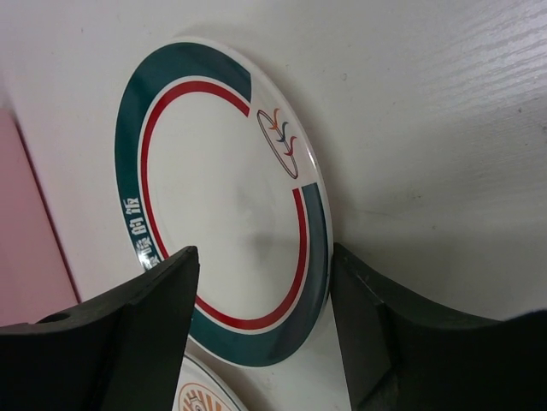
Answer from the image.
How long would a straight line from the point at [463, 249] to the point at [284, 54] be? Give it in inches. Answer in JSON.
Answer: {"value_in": 4.0}
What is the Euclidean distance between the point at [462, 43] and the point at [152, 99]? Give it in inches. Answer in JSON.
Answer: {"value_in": 6.2}
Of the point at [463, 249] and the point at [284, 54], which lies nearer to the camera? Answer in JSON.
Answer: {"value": "point at [463, 249]"}
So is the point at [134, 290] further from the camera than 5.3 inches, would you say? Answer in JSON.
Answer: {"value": false}
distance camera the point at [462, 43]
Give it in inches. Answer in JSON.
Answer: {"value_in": 3.9}
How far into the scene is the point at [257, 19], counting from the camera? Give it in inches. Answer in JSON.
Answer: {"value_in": 5.7}
